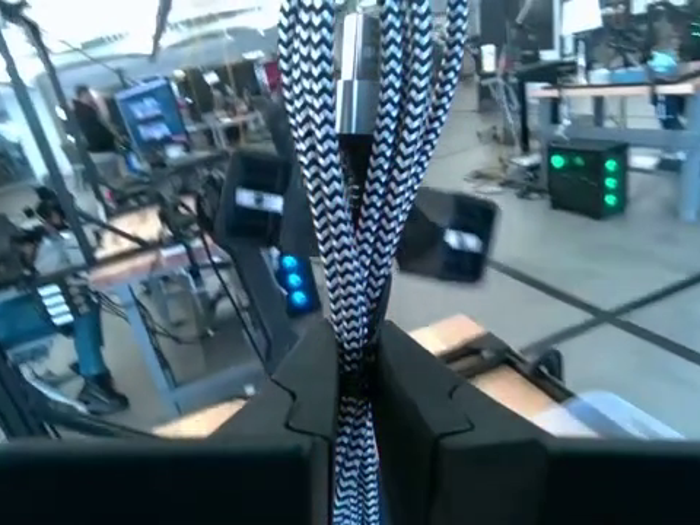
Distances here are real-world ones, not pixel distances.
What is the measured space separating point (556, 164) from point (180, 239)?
2.904 metres

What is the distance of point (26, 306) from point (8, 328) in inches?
6.12

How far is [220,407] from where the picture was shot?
879mm

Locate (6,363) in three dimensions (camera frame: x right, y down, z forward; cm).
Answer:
(-43.2, 12.8, 55.7)

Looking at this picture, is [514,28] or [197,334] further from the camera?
[514,28]

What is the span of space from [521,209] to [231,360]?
8.972 feet

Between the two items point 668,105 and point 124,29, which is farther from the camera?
point 124,29

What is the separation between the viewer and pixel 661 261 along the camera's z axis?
9.027 feet

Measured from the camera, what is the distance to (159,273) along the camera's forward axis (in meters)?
1.812

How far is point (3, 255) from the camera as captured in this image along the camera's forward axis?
5.913ft

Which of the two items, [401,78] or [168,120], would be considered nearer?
[401,78]

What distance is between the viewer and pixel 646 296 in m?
2.470

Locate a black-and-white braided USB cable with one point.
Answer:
(381,193)

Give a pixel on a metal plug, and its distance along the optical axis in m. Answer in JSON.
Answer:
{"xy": [359, 80], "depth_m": 0.090}

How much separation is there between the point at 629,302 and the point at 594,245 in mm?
716

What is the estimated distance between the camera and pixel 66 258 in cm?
191.2

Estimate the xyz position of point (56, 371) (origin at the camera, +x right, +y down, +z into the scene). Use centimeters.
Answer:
(-156.5, 58.0, 238.3)

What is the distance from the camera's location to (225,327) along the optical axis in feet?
8.176

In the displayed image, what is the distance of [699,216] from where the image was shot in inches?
124.15
